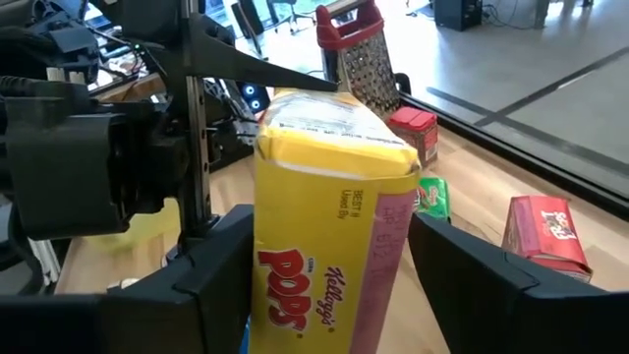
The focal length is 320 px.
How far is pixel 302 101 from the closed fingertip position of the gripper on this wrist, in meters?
0.046

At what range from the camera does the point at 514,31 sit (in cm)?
276.5

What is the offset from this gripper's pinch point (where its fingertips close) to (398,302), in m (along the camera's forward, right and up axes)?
(0.253, 0.086, -0.127)

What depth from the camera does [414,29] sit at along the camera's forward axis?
3418mm

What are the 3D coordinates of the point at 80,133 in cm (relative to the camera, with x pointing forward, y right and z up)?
(12.2, -9.0, 1.6)

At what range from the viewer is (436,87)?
2.452 metres

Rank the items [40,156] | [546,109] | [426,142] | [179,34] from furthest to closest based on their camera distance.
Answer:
[546,109]
[426,142]
[179,34]
[40,156]

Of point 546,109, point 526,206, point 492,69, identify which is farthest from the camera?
point 492,69

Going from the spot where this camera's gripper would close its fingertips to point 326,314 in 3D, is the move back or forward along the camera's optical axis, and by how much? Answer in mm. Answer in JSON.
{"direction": "back", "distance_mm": 30}

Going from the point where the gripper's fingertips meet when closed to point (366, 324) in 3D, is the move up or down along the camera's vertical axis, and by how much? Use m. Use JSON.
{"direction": "down", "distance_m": 0.020}

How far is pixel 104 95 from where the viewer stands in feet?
4.820

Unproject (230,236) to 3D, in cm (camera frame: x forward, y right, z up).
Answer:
(8.5, -2.2, -1.6)

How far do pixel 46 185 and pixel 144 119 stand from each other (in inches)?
2.24

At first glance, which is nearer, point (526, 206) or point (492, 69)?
point (526, 206)

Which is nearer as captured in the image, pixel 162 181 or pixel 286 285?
pixel 286 285

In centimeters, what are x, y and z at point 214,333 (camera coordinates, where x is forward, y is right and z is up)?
(6.7, -2.1, -3.3)

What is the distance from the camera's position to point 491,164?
48.8cm

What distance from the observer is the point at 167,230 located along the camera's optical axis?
574 mm

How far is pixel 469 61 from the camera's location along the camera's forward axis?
259.6 cm

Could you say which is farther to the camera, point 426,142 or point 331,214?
point 426,142

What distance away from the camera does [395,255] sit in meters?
0.077

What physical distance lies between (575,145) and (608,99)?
1.543 feet

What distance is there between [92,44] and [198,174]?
0.131 m

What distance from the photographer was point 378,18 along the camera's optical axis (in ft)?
1.839

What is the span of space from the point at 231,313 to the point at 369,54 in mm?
570

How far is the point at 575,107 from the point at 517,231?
213.4cm

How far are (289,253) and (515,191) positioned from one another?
1.519 ft
